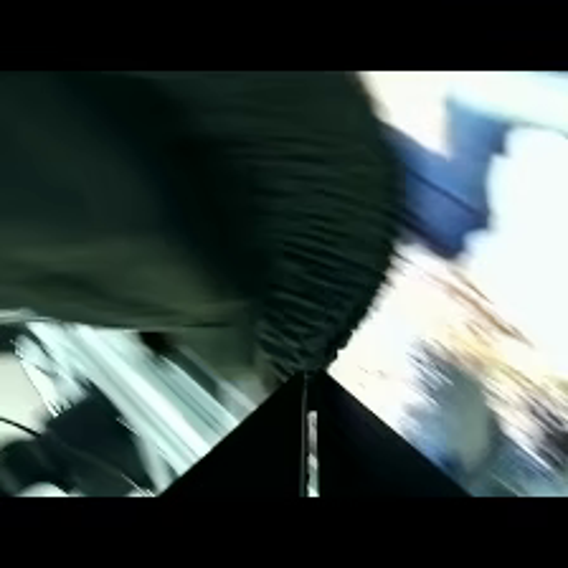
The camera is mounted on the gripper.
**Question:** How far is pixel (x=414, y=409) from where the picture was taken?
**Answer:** 25.1 cm.

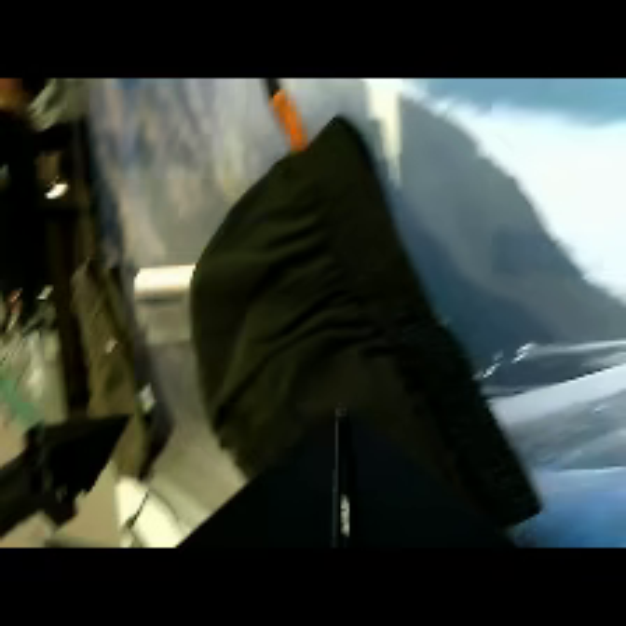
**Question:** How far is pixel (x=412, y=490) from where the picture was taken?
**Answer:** 11.5 cm.

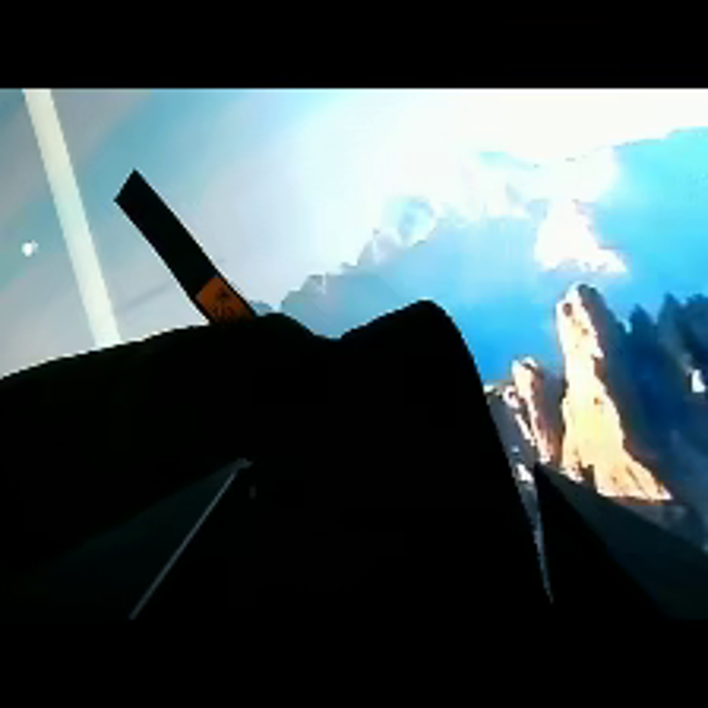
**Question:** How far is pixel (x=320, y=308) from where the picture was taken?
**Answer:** 37.4 cm.

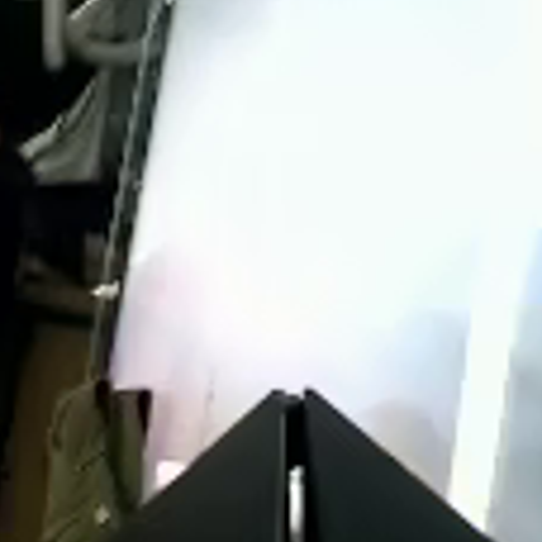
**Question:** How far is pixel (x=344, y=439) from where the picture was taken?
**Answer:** 14.4 cm.

